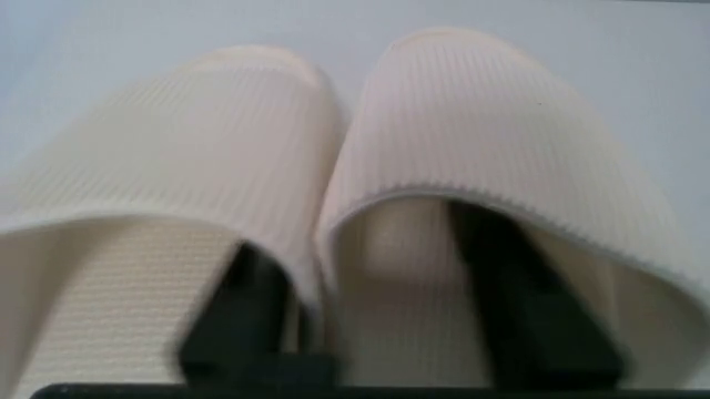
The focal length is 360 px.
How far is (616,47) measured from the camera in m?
0.202

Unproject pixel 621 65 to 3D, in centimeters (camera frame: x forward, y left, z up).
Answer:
(19.4, -14.4, 7.1)

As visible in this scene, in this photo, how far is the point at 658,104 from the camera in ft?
0.591

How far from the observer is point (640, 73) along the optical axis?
0.628 feet

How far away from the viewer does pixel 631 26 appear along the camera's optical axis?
0.694 feet

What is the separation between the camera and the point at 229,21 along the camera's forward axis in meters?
0.221

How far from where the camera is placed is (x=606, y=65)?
19.4 cm

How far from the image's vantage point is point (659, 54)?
19.9 centimetres

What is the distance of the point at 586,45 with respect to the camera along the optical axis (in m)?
0.203

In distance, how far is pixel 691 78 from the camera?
0.190 meters
